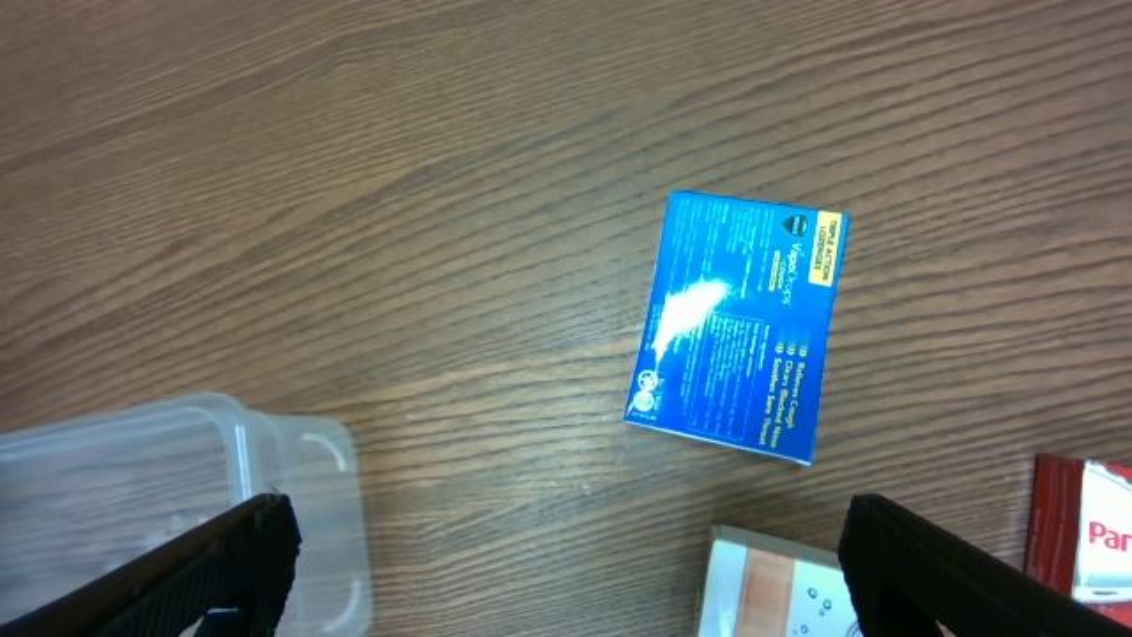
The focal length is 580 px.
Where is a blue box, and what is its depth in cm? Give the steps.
Pixel: (740, 328)
Edge pixels: (717, 442), (755, 203)
Span in the image = √((755 − 717)² + (442 − 203)²) = 242 px
Real span ≈ 11.2 cm
Depth = focal length × real span / span in the image = 580 × 11.2 / 242 = 26.8 cm
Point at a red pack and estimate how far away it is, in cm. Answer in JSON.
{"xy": [1088, 529], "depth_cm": 22.0}
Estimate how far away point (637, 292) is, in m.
0.298
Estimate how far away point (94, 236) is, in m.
0.362
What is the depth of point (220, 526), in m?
0.079
